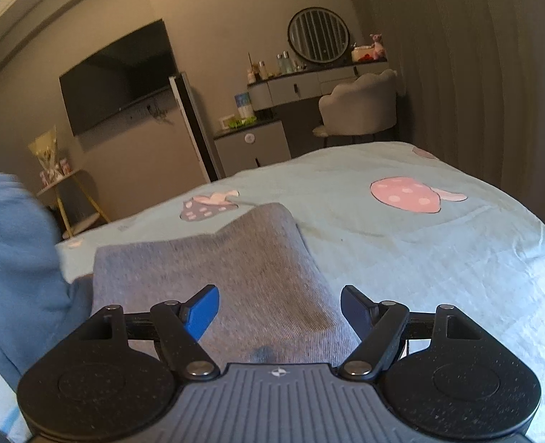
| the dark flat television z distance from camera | 1464 mm |
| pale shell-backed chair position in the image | (358, 106) |
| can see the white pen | N |
